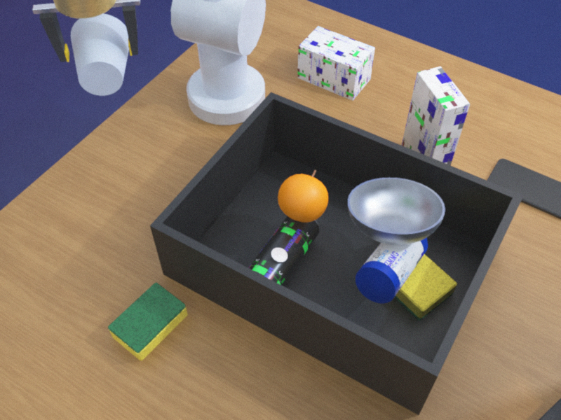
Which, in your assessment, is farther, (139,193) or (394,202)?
(139,193)

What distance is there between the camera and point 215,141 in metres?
1.083

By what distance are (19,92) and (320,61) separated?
155.1 centimetres

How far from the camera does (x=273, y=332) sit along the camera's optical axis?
85.5cm

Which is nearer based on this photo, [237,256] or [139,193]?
[237,256]

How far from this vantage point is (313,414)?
0.795 m

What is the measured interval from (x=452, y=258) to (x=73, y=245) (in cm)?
56.3

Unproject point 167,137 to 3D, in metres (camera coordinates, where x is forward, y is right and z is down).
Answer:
(1.089, -0.194, -0.124)

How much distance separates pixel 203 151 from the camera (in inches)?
42.07

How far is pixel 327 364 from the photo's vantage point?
832mm

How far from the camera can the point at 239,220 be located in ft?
3.203

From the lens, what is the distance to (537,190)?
100.6cm

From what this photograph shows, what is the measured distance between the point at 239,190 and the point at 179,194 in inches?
6.51

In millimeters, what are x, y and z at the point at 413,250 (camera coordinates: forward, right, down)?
(837, 175, 54)

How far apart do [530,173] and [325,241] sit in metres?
0.362

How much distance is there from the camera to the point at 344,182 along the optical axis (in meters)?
1.023

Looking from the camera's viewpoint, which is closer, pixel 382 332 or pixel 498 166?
pixel 382 332
